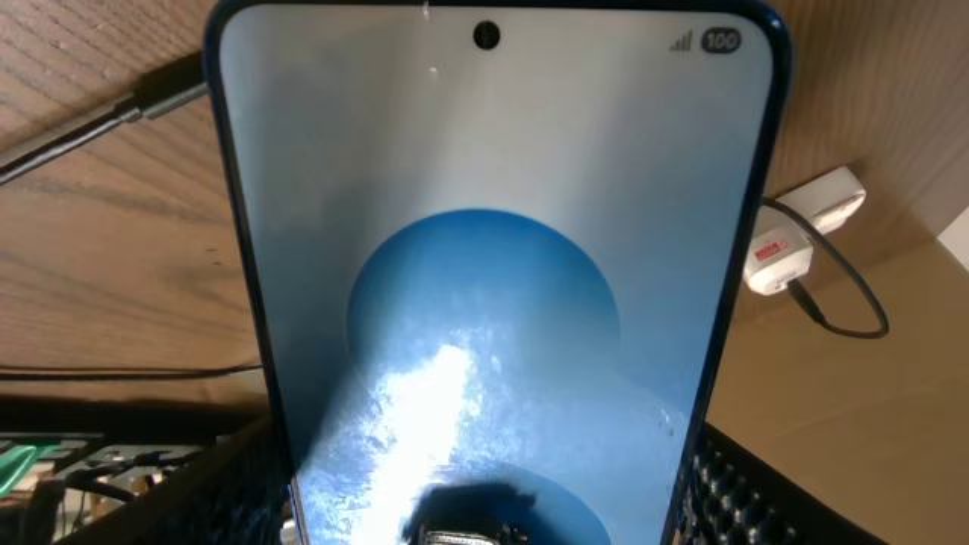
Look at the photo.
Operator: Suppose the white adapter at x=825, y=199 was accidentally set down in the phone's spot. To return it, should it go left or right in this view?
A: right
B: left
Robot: A
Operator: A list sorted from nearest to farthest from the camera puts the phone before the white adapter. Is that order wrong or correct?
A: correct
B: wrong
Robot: A
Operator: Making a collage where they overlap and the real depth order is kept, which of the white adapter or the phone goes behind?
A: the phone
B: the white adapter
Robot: B
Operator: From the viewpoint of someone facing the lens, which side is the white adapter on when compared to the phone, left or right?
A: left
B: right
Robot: A
